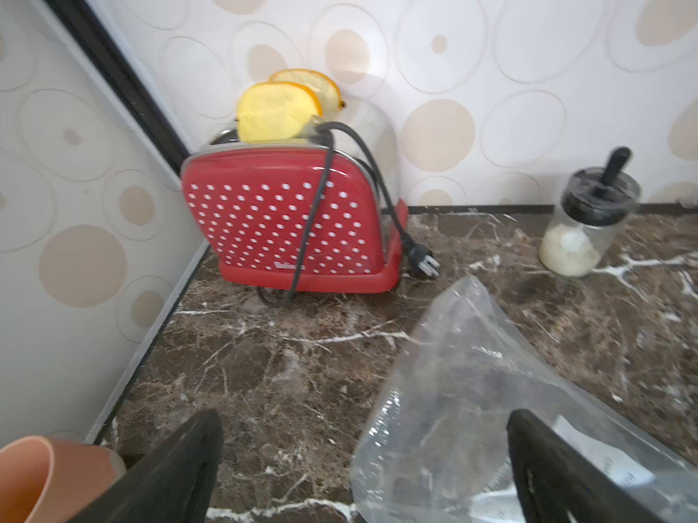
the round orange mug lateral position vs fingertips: 26.0 centimeters left.
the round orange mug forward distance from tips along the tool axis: 8.1 centimeters.
